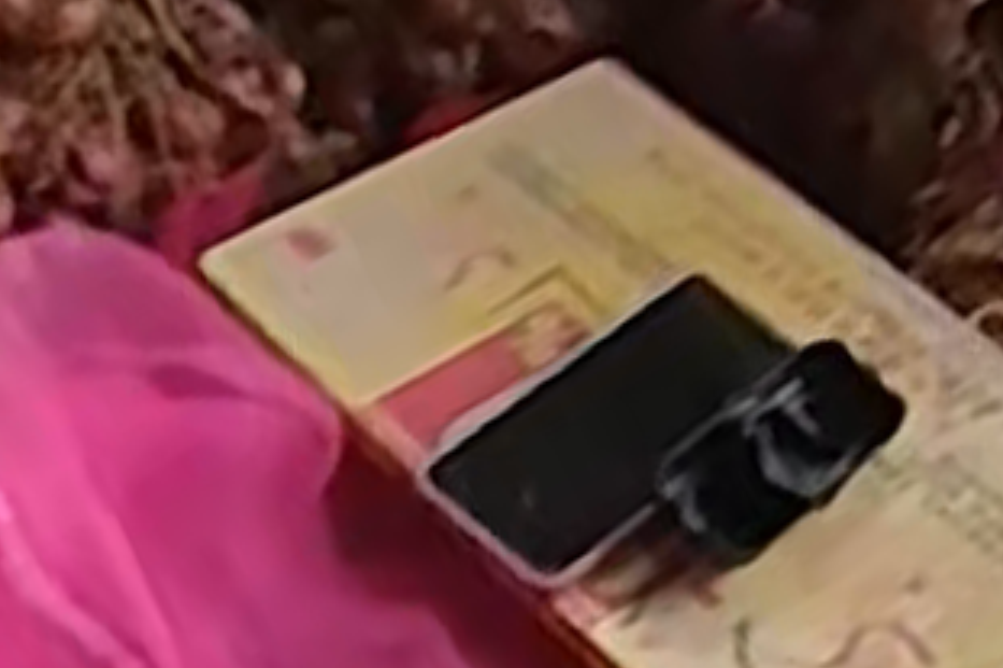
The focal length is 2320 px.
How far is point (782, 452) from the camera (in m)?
0.887
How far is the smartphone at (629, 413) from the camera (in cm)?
91.6
